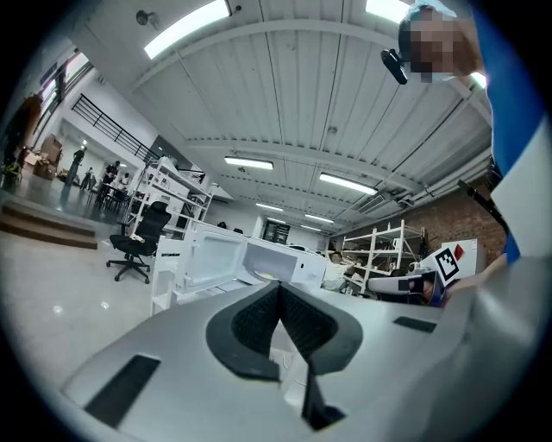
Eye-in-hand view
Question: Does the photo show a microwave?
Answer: Yes

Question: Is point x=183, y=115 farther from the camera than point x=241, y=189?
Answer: No

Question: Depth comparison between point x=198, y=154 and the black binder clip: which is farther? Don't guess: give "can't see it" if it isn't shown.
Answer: can't see it

